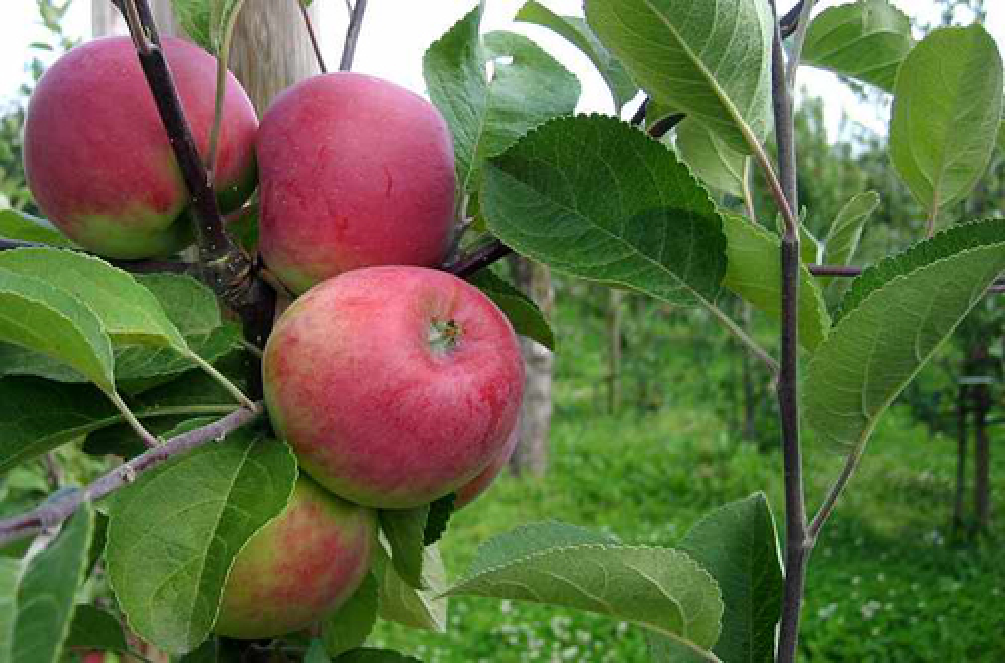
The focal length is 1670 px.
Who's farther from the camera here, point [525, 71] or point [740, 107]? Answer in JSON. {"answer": "point [525, 71]"}
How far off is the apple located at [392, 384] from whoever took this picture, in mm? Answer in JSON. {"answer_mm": 485}
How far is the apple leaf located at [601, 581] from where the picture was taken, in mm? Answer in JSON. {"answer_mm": 471}
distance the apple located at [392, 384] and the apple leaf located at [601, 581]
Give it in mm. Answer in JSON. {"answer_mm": 83}
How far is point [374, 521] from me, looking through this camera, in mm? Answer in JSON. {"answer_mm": 537}
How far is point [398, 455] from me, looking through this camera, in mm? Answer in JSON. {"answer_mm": 484}
